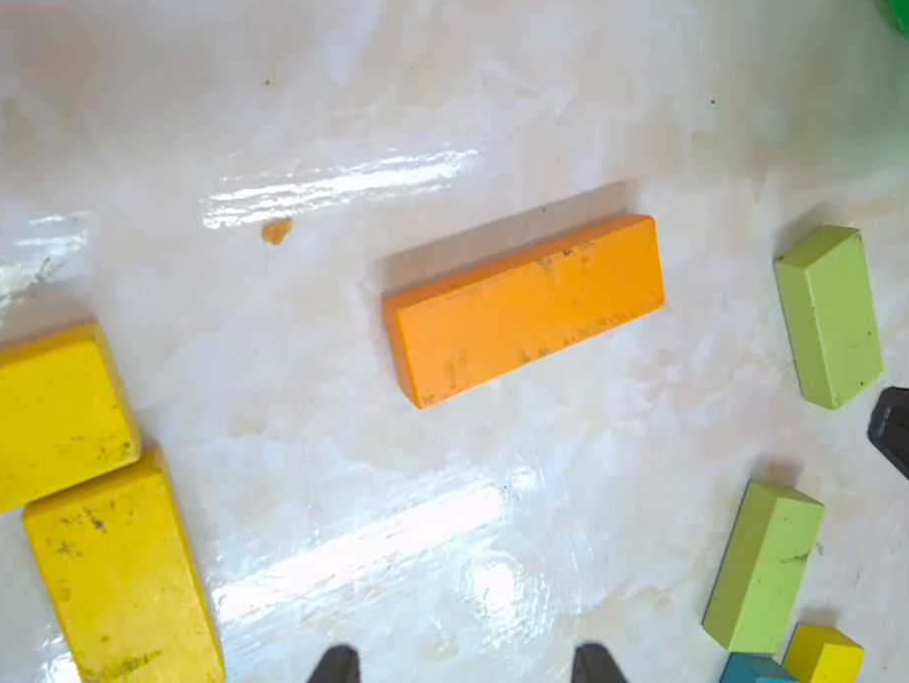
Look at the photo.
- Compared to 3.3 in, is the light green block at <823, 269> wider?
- No
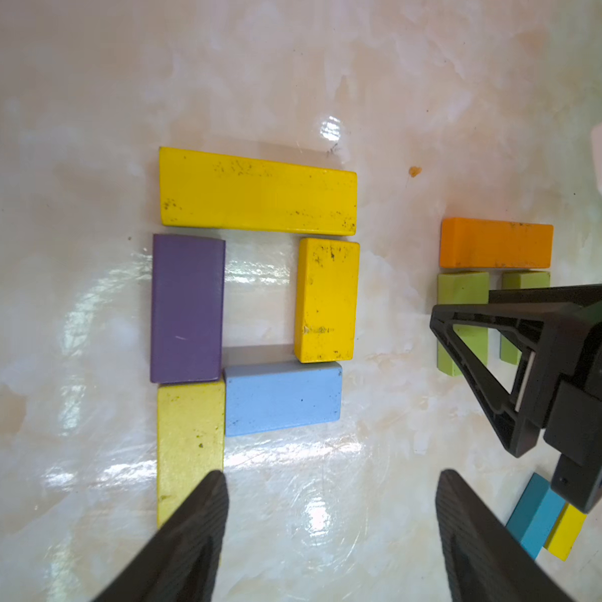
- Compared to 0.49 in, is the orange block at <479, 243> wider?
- Yes
